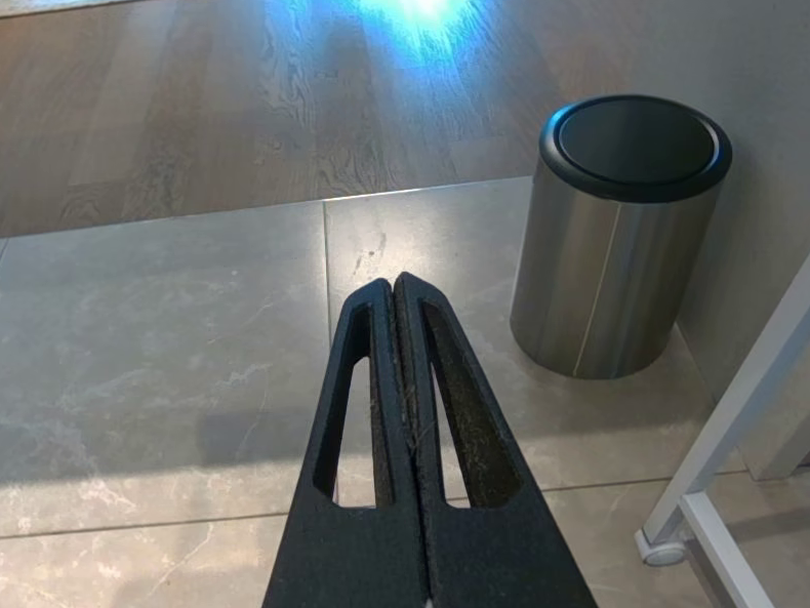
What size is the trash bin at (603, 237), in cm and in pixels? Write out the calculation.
Physical span ≈ 34.7 cm
Opposite edges: (557, 371), (653, 98)
Span in pixels = √((653 − 557)² + (371 − 98)²) = 289 px
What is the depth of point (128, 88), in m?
1.46
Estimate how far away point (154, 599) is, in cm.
72.6
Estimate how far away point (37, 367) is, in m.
0.96
